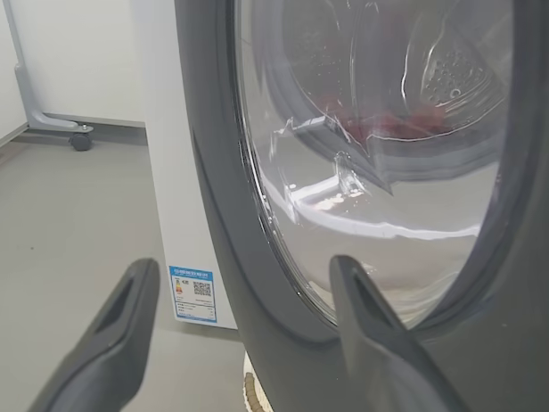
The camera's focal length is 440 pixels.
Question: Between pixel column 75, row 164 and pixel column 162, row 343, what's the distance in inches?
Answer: 22.4 inches.

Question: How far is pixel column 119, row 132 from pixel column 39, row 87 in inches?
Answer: 9.7 inches.

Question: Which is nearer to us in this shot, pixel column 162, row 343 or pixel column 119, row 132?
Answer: Pixel column 162, row 343.

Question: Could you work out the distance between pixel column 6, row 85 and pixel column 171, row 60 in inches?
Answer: 33.5 inches.

